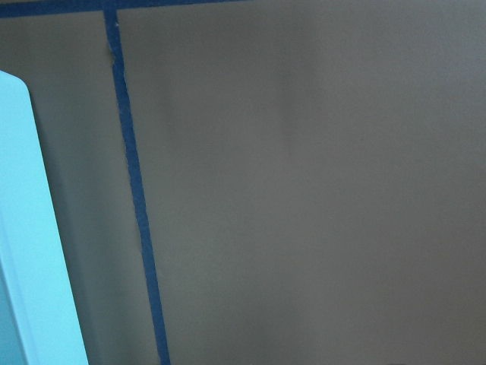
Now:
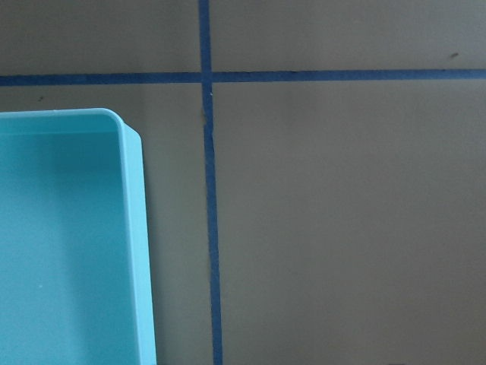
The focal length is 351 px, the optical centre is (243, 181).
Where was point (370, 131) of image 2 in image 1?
[317, 60]
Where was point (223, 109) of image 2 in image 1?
[134, 44]
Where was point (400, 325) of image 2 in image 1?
[364, 283]
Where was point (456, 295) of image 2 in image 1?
[424, 245]
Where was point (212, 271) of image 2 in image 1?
[142, 240]
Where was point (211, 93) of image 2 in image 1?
[117, 24]
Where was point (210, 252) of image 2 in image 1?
[138, 218]
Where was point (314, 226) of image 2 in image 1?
[259, 180]
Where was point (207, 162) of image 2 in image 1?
[121, 111]
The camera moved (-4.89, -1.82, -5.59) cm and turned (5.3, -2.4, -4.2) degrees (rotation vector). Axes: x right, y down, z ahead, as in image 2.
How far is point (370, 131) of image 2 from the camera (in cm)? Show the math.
In image 1: (317, 60)
Lens distortion: small
Corrected for the turn = (317, 60) rotated by (-5.3, 2.4, 4.2) degrees = (338, 100)
Disparity in x = 338 - 370 = -32 px
Pixels from centre = 338 - 243 = 95 px
Depth = (focal length * move right - pixels from centre * move ahead) / disparity = (351 * (-4.89) - 95 * (-5.59)) / (-32) = (-1716.39 - (-531.05)) / (-32) = -1185.34 / (-32) = 37.0 cm
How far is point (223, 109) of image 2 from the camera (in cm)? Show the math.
In image 1: (134, 44)
Lens distortion: small
Corrected for the turn = (134, 44) rotated by (-5.3, 2.4, 4.2) degrees = (162, 75)
Disparity in x = 162 - 223 = -61 px
Pixels from centre = 162 - 243 = -81 px
Depth = (focal length * move right - pixels from centre * move ahead) / disparity = (351 * (-4.89) - (-81) * (-5.59)) / (-61) = (-1716.39 - 452.79) / (-61) = -2169.18 / (-61) = 35.6 cm
